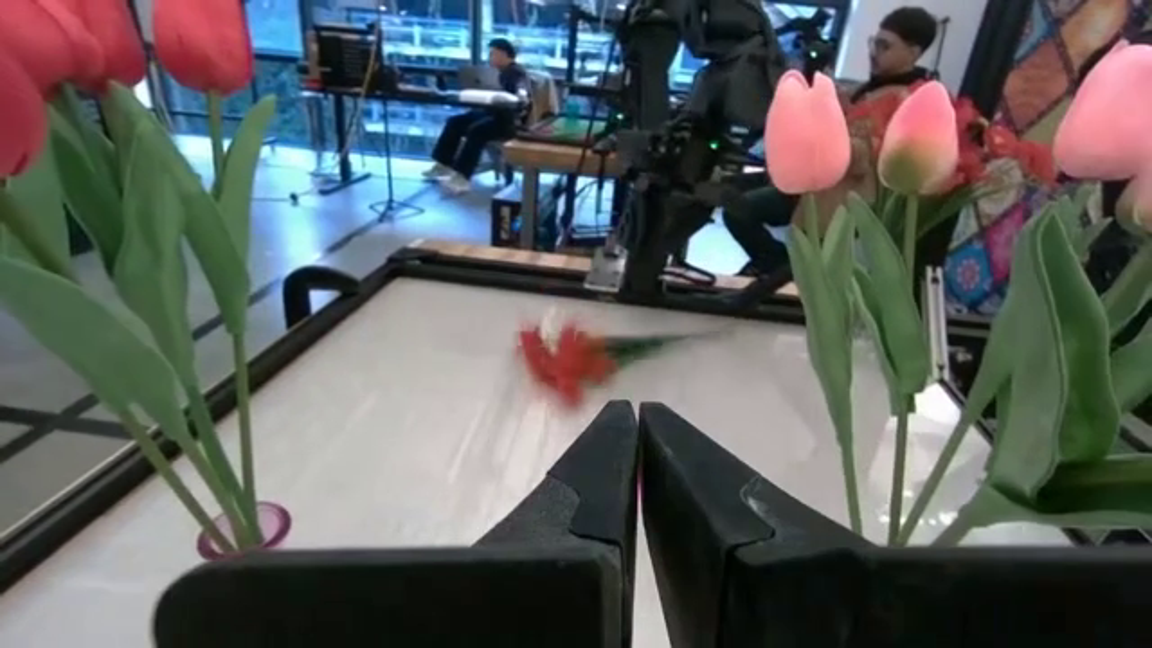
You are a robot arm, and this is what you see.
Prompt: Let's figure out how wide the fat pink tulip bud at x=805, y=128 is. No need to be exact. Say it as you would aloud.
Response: Three centimetres

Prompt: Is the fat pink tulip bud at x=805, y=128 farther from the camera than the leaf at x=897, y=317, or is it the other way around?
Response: The leaf

